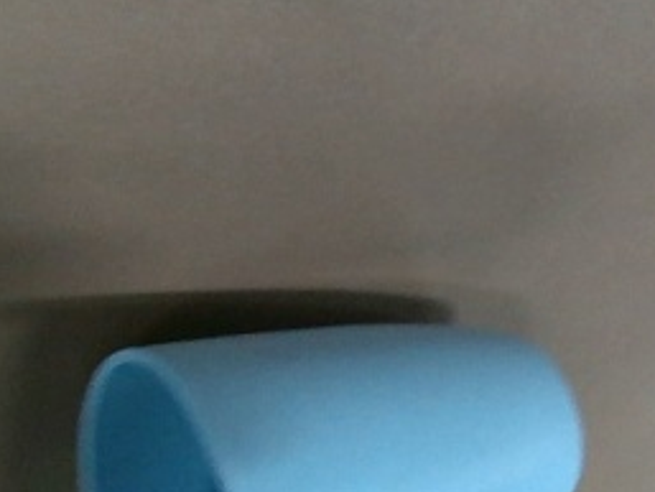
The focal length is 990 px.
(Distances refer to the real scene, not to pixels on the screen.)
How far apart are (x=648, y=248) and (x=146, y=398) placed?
0.155m

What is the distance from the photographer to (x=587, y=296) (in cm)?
28.2

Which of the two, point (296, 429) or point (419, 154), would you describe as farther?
point (419, 154)

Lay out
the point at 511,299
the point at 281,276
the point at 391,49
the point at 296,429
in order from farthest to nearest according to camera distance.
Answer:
1. the point at 511,299
2. the point at 281,276
3. the point at 391,49
4. the point at 296,429

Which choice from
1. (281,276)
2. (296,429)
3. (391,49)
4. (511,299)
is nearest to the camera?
(296,429)

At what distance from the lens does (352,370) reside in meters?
0.194

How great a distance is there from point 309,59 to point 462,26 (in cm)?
3.6

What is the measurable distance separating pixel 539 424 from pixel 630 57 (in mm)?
92

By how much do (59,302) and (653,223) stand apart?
0.165m

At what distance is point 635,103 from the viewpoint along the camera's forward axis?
9.69 inches

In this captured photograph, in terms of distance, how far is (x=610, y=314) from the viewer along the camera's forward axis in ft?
0.959

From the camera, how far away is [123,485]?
0.216 meters

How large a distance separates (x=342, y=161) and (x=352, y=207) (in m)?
0.013

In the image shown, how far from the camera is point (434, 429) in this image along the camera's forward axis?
7.71 inches

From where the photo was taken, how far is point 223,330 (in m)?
0.226

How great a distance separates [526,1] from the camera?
213 millimetres

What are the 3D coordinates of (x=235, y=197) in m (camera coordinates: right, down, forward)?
(-0.018, -0.010, 0.208)

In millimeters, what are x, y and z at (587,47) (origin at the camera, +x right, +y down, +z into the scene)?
(61, -47, 228)

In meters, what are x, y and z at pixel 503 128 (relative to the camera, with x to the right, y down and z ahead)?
(0.042, -0.028, 0.231)

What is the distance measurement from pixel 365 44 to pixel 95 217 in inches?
2.48

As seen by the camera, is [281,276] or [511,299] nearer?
[281,276]

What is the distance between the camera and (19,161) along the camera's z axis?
184 millimetres

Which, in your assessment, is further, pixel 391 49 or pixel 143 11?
pixel 391 49
